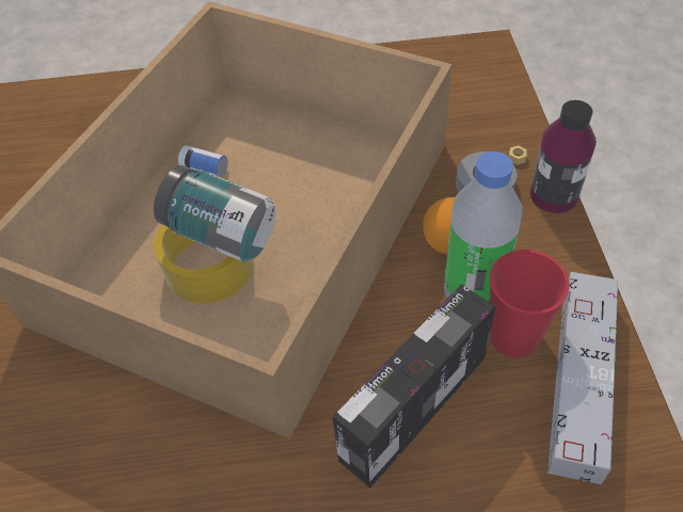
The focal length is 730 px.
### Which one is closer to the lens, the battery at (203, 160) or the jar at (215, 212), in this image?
The jar.

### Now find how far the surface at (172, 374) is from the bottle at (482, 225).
~30.5 centimeters.

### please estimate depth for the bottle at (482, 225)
~62.3 centimeters.

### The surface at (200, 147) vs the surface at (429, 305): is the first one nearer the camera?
No.

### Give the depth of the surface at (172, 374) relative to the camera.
~66.3 centimeters.

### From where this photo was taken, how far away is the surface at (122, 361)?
~69.5 centimeters.

